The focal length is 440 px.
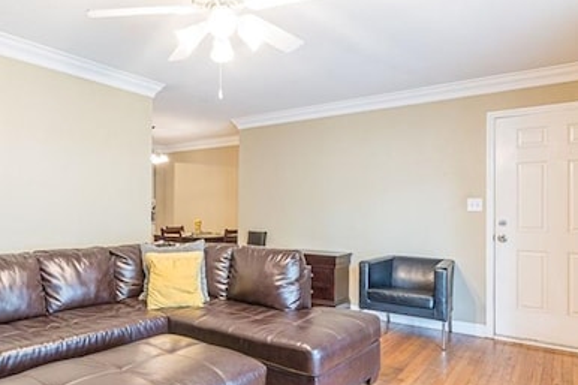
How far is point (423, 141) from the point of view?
4.82 meters

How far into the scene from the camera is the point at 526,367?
12.0ft

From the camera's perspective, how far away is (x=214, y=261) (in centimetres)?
345

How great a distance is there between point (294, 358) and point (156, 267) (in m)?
1.35

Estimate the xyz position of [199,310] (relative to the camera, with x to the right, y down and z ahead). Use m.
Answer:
(-0.64, 0.84, 2.99)

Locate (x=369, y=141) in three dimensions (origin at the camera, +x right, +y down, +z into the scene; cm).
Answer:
(84, -55, 510)

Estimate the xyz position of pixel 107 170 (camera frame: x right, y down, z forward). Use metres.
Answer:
(-1.68, -0.21, 3.83)

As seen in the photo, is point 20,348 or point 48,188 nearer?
point 20,348

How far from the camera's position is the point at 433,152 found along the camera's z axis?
188 inches

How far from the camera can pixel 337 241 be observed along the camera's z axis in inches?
207

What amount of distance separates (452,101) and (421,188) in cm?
90

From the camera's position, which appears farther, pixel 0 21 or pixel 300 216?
pixel 300 216

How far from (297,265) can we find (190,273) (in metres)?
0.80

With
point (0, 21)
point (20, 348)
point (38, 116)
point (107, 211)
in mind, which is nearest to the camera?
point (20, 348)

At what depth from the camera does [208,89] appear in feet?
14.6

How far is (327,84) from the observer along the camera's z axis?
4454 mm

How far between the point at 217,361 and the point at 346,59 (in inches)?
105

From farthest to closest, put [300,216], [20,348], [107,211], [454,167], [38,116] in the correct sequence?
[300,216]
[454,167]
[107,211]
[38,116]
[20,348]

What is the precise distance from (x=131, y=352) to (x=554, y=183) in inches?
153

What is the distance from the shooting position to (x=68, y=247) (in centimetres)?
343

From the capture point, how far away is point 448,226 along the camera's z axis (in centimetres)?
467

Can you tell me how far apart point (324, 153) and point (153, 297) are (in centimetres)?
292

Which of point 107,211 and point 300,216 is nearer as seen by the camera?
point 107,211
